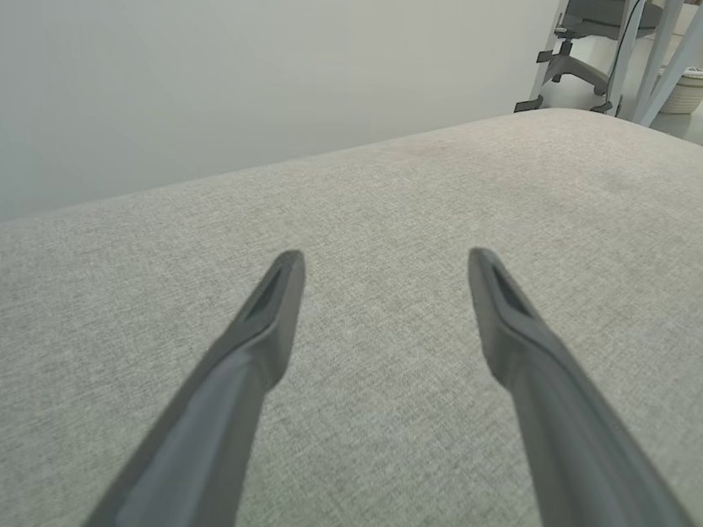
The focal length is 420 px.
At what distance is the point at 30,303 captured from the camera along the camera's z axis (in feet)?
0.497

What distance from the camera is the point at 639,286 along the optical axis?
0.205 m

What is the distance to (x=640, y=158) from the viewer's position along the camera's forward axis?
15.50 inches

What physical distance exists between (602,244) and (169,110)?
0.411 metres

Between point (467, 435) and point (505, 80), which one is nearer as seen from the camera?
point (467, 435)

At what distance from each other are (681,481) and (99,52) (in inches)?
18.89

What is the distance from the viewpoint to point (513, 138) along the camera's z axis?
0.391 meters

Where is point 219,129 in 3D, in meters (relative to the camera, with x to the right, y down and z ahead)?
(-0.148, -0.152, 0.459)

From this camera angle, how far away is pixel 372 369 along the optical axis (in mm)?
144

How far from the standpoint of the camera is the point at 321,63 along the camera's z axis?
0.471m

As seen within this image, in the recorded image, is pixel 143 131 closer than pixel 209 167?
Yes

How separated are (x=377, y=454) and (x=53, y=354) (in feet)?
0.351

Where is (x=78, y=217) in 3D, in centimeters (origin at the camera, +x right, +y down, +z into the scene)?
(-13.2, -2.3, 20.1)

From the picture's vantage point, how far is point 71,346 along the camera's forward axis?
0.455ft

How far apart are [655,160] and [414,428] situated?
426 mm

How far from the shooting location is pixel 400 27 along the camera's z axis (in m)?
0.493

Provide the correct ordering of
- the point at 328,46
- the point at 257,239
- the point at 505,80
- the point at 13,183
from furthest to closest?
the point at 505,80
the point at 328,46
the point at 13,183
the point at 257,239

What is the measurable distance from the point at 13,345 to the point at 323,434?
105 millimetres

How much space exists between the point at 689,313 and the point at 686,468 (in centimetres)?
9.6

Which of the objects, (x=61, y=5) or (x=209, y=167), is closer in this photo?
(x=61, y=5)

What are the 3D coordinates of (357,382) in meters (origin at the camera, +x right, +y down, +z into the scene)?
(0.002, 0.039, 0.140)

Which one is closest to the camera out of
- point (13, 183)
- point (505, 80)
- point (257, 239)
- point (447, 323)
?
point (447, 323)

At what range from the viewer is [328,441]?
4.86 inches
